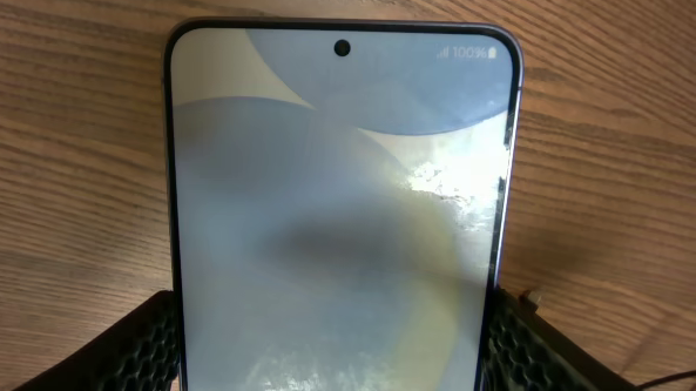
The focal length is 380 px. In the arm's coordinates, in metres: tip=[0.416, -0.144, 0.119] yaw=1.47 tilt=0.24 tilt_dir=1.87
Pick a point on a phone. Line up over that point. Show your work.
Phone: pixel (342, 202)
Spot straight below the gripper: (317, 315)
Error right in the image: about 0.005 m
Error up in the image: about 0.031 m
Image right, in the arm's axes = (cos(yaw), sin(yaw)) = (cos(1.47), sin(1.47)) = (0.101, 0.995)
Image up, in the arm's axes = (-sin(yaw), cos(yaw)) = (-0.995, 0.101)
Move = error right * image right + error up * image up = 0.005 * (0.101, 0.995) + 0.031 * (-0.995, 0.101) = (-0.030, 0.008) m
New position = tip + move = (0.416, -0.144) + (-0.030, 0.008) = (0.386, -0.136) m
Distance to move = sqrt((-0.030)^2 + 0.008^2) = 0.031 m
Lined up to begin with (within 0.02 m)? 0.031 >= 0.02, so no
